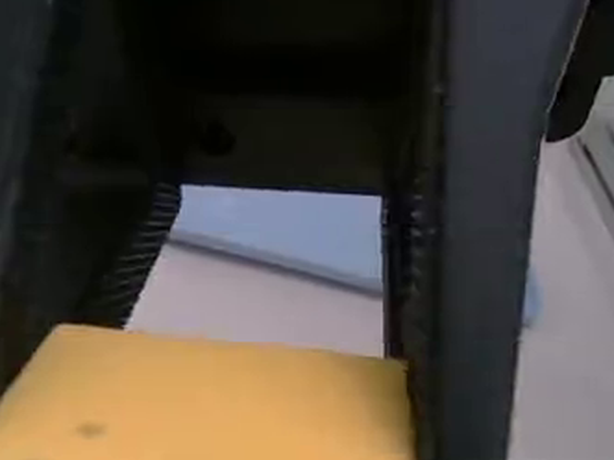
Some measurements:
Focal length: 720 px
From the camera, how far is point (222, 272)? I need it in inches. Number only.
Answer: 19.2
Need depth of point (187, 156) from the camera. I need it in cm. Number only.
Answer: 12.3
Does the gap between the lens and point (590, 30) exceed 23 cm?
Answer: nope
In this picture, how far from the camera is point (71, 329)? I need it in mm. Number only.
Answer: 63
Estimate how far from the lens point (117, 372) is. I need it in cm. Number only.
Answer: 5.8
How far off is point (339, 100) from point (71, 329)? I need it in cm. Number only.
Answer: 6.6
